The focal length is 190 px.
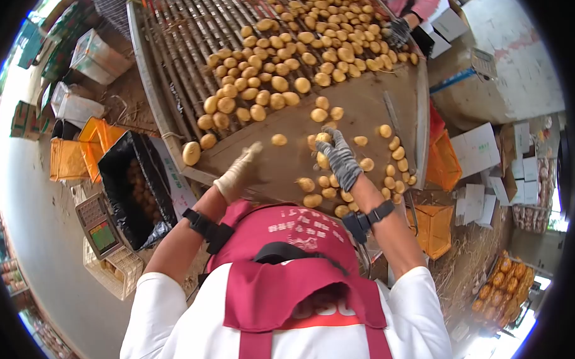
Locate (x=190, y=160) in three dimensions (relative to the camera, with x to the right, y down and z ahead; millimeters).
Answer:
(-234, -44, 421)

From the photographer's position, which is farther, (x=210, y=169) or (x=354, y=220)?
(x=210, y=169)

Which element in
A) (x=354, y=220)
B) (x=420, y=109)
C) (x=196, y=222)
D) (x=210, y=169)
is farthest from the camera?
(x=420, y=109)

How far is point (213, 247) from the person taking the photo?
0.340 m

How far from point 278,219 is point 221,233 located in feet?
0.377

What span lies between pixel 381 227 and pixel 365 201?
62mm

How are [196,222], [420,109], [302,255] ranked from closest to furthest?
[302,255], [196,222], [420,109]

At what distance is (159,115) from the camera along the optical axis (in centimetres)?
40.5

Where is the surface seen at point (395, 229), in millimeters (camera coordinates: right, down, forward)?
(205, 95, 316)

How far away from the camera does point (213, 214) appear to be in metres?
0.355

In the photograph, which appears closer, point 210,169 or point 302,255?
point 302,255

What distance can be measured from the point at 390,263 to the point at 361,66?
0.567 m

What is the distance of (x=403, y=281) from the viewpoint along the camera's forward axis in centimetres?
26.1

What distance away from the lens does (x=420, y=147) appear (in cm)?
57.8

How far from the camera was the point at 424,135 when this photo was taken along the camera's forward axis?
1.833 feet

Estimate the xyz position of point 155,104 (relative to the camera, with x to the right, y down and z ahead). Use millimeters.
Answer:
(-355, -202, 401)

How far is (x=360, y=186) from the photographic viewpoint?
0.360 metres

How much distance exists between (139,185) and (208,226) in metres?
0.598

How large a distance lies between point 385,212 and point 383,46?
603 mm

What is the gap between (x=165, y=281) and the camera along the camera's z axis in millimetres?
218

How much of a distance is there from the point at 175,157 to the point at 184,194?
36.6cm

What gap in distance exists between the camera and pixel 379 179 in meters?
0.586
